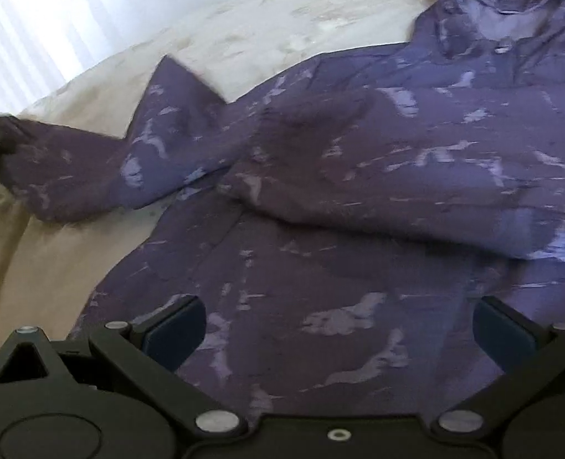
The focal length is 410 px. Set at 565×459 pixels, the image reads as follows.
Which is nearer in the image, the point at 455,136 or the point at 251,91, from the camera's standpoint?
the point at 455,136

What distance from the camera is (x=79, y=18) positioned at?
4.083 feet

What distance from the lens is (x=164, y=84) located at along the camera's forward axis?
0.35 meters

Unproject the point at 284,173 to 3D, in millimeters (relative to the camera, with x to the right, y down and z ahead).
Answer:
(1, -37, 271)

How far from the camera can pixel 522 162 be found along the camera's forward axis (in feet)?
0.65

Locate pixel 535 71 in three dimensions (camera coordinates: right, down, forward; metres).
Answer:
(0.173, -0.110, 0.232)

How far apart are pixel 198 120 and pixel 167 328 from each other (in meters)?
0.29

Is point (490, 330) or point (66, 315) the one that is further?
point (66, 315)

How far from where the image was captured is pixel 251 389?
6.76 inches

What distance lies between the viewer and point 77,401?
6.0 centimetres

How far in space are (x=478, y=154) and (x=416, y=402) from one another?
0.482 feet

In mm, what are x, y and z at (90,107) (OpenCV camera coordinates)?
(-313, -188, 590)

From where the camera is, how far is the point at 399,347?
6.40 inches

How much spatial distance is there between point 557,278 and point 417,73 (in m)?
0.20

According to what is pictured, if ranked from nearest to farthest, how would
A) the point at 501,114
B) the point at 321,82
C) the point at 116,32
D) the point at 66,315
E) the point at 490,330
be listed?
the point at 490,330
the point at 501,114
the point at 66,315
the point at 321,82
the point at 116,32

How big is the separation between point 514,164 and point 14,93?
1707mm

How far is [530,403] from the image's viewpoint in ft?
0.19

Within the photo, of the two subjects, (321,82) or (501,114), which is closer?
(501,114)

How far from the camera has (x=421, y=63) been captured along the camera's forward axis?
0.29 meters

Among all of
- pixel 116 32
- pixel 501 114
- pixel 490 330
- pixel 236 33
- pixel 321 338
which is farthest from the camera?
pixel 116 32

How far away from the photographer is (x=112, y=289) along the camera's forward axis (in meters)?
0.24

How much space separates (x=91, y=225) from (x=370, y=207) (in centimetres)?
24.3

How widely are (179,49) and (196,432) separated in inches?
26.32
